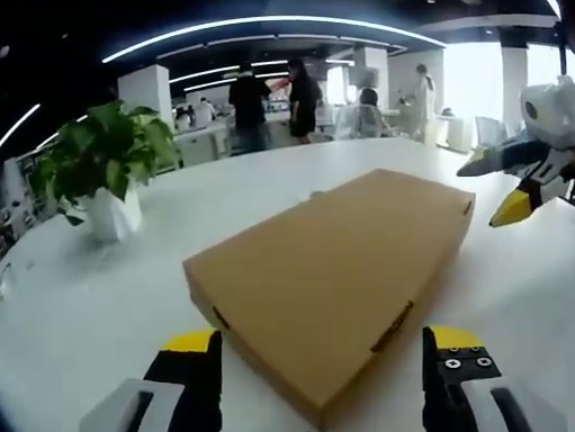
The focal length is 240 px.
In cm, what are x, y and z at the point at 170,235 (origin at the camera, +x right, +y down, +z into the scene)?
(-23.2, 3.6, 42.8)

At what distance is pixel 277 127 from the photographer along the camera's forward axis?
113.63 inches

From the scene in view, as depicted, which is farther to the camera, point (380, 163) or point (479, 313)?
point (380, 163)

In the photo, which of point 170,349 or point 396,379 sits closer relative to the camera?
point 170,349

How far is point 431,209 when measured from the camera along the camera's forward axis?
8.07 inches

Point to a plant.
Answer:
(106, 161)

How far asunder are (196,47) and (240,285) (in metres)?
5.601

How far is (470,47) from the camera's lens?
9.395 ft

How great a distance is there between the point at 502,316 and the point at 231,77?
684.1 cm

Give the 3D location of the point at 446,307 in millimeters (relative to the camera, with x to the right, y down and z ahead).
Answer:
(166, 98, 197)

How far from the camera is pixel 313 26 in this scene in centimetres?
372.9

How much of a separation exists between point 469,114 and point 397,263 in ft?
17.202

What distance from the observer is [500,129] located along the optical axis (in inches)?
73.47

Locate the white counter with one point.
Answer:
(89, 318)

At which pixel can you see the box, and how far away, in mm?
[331, 268], 153 mm

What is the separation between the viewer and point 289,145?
3005mm

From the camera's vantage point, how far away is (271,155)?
92.3 centimetres

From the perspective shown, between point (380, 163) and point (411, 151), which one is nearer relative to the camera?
point (380, 163)

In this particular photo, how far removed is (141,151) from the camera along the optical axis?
0.423 m

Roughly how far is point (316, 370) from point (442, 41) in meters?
6.145
